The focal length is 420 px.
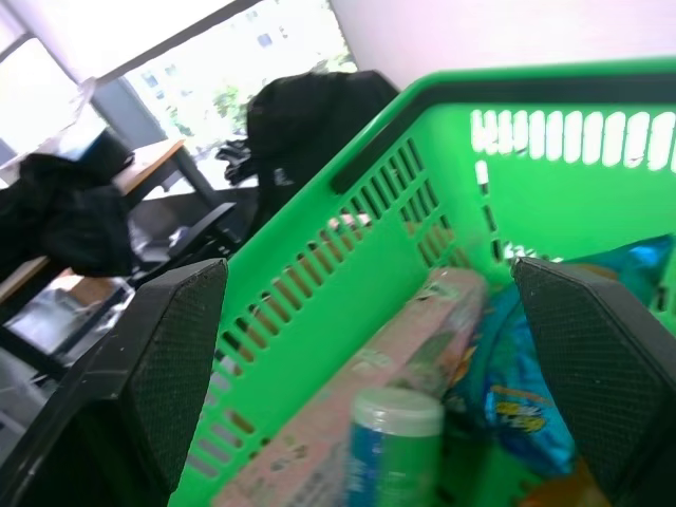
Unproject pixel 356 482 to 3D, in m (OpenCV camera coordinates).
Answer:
(0.010, 0.122, 0.223)

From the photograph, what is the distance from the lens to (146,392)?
63 mm

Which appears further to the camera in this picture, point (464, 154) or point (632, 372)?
point (464, 154)

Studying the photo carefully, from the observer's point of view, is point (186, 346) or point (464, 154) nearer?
point (186, 346)

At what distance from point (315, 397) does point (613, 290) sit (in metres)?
0.230

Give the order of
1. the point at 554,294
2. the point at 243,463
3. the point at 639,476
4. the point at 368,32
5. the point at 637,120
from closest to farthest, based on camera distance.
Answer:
the point at 639,476 < the point at 554,294 < the point at 637,120 < the point at 243,463 < the point at 368,32

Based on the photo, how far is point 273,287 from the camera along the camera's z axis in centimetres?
27.1

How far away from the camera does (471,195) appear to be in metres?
0.319

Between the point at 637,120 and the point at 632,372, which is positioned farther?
the point at 637,120

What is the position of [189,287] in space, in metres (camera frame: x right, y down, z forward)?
(-0.029, 0.006, 0.081)

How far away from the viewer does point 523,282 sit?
0.335ft

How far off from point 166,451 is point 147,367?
0.055 ft

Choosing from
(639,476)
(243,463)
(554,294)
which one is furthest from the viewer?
(243,463)

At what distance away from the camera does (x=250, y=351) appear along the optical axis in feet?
0.892

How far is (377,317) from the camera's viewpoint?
1.067 ft

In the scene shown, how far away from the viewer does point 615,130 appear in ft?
0.694

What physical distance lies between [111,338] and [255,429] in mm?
242

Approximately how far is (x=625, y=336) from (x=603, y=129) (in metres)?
0.192

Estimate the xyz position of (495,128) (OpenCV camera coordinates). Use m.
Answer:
(0.102, -0.083, 0.269)

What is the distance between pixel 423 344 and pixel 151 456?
226 millimetres

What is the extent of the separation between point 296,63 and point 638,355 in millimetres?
1070

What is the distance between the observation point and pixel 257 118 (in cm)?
85.8

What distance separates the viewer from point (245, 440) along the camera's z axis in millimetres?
282
